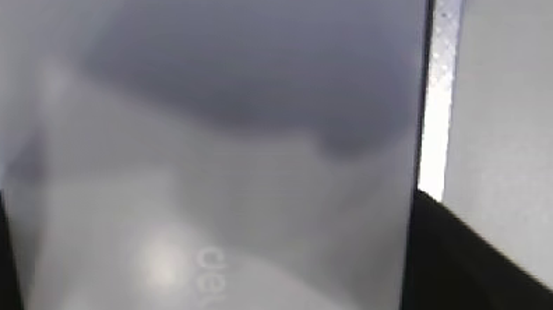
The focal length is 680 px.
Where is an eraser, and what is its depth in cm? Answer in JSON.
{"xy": [201, 154], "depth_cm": 10.1}
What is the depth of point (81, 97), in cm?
9.8
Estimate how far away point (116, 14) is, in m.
0.095
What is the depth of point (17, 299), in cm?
10.4
